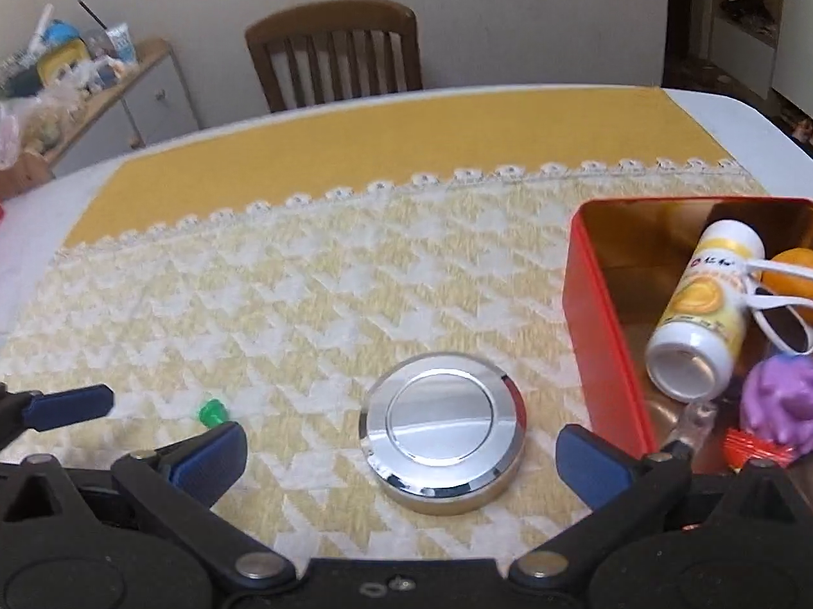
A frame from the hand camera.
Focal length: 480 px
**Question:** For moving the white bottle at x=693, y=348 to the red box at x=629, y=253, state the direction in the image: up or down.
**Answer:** Up

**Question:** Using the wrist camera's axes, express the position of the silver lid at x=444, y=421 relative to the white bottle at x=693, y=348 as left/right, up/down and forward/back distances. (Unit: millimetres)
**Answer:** 107 mm left / 32 mm down / 27 mm forward

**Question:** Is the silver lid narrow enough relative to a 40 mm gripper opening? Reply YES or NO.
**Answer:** NO

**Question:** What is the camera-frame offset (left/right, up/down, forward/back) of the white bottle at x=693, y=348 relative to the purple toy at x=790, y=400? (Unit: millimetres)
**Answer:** 37 mm left / 21 mm up / 29 mm forward

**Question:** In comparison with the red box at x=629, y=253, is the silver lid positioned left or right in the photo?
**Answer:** Left

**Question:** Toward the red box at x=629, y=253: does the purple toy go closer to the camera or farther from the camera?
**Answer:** Farther

